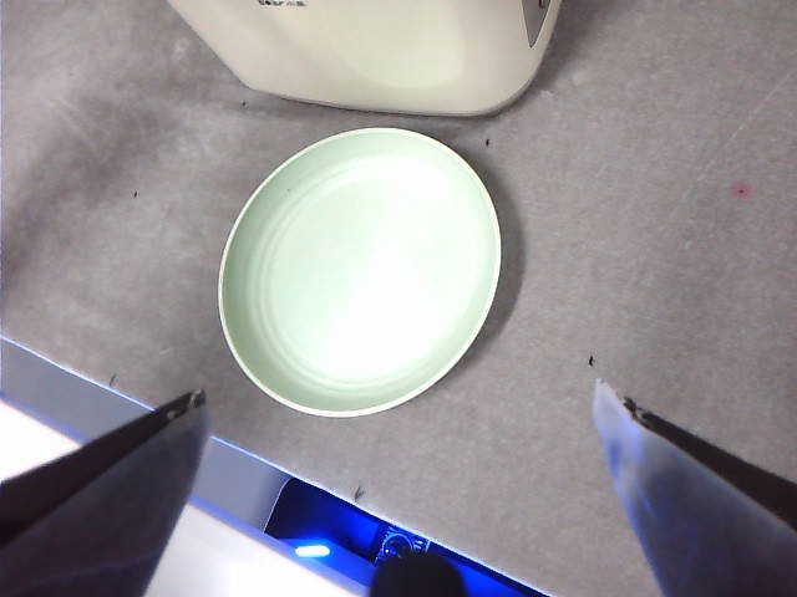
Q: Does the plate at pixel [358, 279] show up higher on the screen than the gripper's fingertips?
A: yes
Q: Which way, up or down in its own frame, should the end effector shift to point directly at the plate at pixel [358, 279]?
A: down
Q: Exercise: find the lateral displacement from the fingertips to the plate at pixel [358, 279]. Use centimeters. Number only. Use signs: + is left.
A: 3.4
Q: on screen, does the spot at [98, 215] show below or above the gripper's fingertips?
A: above
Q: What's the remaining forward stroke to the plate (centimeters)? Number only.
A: 24.6
